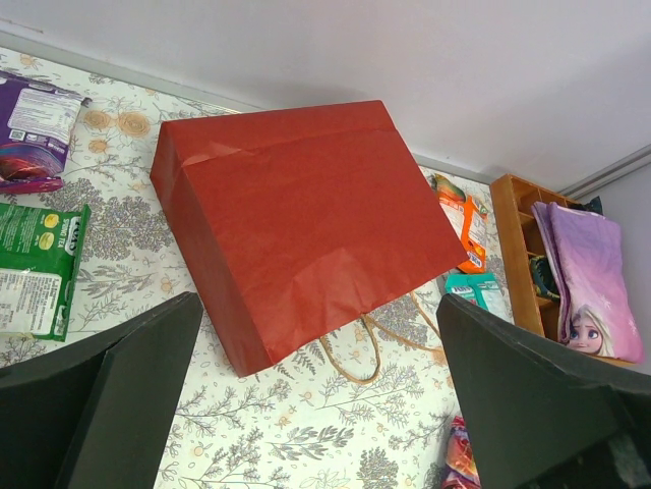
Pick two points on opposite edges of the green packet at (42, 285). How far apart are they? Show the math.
Real size: about 12.9 cm
Endpoints: (40, 338), (45, 209)
Size in pixels = sqrt((45 - 40)^2 + (338 - 209)^2) = 129 px
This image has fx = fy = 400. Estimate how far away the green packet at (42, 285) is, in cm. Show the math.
Depth = focal length * real size / size in pixels = 400 * 12.9 / 129 = 40.0 cm
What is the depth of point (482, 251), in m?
0.710
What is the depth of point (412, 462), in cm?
50.5
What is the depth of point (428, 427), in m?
0.536
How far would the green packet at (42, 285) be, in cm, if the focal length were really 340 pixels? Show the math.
Depth = focal length * real size / size in pixels = 340 * 12.9 / 129 = 34.0 cm
